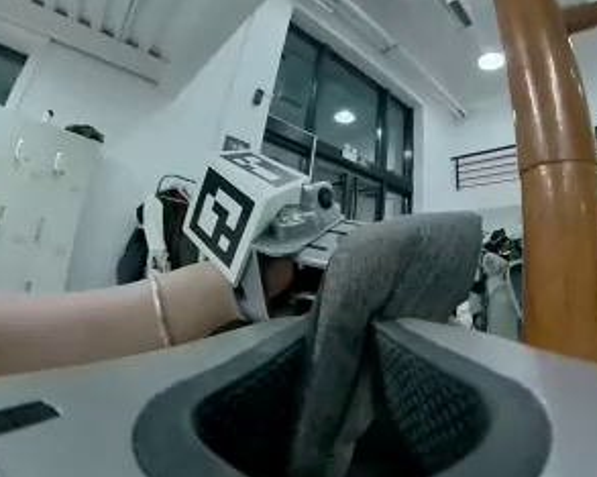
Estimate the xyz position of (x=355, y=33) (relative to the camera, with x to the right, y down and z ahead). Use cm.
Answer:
(85.9, -322.6, 408.3)

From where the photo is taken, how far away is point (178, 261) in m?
2.62

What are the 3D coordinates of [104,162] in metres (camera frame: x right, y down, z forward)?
(-1.746, -0.600, 2.501)

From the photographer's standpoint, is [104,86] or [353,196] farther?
[353,196]

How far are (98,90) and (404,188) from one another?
4.79 metres

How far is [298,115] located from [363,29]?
1.85 meters

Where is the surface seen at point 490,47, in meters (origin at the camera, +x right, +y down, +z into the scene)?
(3.352, -3.216, 4.014)

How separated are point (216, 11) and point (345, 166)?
3185 mm

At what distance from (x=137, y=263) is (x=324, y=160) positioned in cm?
285.6

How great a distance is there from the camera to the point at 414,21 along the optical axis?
389.0 cm

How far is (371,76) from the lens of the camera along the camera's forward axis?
4722 millimetres

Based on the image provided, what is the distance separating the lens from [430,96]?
211.48 inches

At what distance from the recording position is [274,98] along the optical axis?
372.8 cm

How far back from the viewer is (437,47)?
435.8cm

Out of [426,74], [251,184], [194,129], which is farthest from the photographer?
[426,74]

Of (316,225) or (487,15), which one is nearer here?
(316,225)

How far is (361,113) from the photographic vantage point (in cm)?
471.8

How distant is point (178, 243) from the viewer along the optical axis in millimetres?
2638

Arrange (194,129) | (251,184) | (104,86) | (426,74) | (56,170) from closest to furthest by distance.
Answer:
(251,184) → (56,170) → (104,86) → (194,129) → (426,74)

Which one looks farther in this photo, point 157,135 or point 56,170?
point 157,135

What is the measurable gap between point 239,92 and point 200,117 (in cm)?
57.6

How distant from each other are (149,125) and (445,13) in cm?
455.0

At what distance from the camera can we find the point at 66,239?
199.8cm
